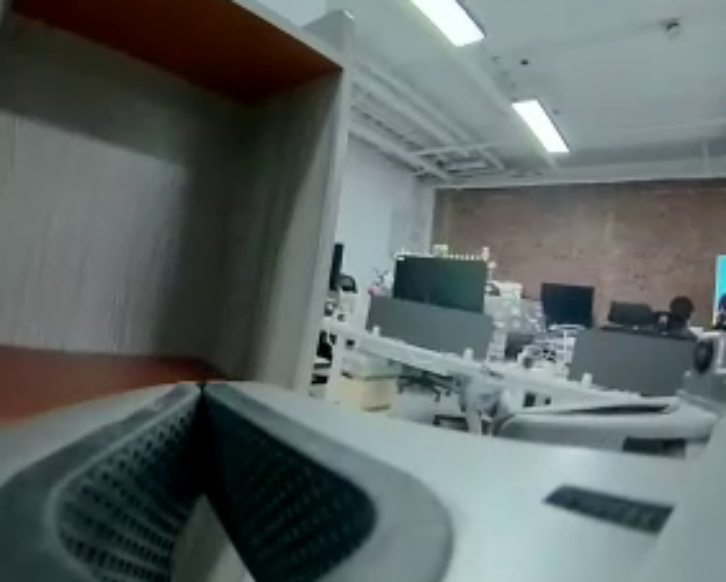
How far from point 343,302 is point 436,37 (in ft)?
6.590

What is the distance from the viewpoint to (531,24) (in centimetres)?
236.4

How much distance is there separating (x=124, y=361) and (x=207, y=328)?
89mm

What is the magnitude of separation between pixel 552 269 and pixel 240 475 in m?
5.148

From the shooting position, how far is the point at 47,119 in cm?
20.2

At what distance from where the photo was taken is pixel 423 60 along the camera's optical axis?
9.384 feet

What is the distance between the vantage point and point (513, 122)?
3.802 meters

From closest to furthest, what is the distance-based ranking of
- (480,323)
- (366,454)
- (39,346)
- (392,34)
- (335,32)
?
(366,454)
(39,346)
(335,32)
(480,323)
(392,34)

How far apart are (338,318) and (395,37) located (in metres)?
2.061

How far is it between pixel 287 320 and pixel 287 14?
0.353 m

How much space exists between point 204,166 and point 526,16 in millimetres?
2842

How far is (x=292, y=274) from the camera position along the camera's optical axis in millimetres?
299

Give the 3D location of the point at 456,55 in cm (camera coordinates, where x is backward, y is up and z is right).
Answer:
(-256.3, 157.8, 76.6)

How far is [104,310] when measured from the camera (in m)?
0.273

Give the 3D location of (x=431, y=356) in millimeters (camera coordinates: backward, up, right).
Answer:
(-2361, -367, 385)

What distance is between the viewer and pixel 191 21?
20.3 cm

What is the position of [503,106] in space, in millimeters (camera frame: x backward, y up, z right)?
(-3293, 1491, 1294)

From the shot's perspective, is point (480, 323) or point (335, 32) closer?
point (335, 32)

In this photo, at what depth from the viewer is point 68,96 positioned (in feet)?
0.690

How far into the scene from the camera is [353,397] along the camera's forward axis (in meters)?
2.770

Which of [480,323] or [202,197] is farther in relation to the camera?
[480,323]

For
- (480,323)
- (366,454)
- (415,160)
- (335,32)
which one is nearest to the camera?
(366,454)

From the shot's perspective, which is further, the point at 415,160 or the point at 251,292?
the point at 415,160
